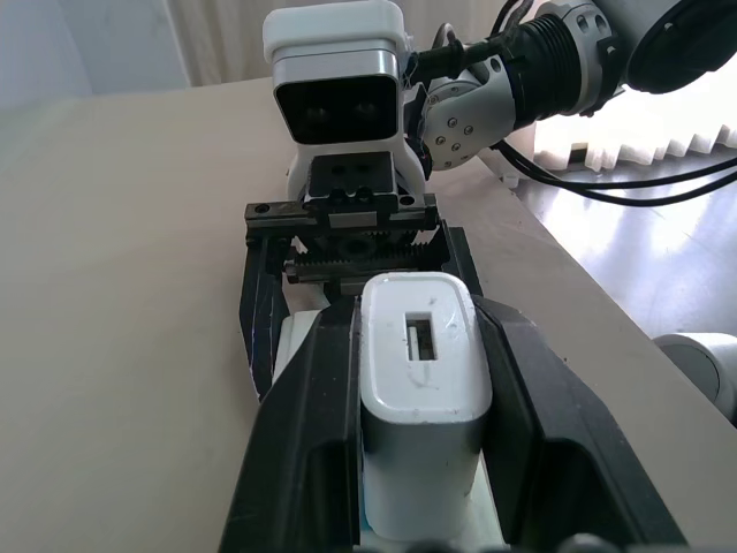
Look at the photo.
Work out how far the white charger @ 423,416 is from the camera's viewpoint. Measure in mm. Roughly 72 mm.
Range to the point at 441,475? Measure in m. Roughly 0.080 m.
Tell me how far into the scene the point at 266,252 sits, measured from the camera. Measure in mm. Roughly 182 mm.
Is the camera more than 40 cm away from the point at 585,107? Nope.
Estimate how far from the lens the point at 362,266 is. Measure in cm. Roughly 19.8 cm.
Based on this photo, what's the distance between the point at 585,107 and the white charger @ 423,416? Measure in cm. Roughly 25.8 cm.
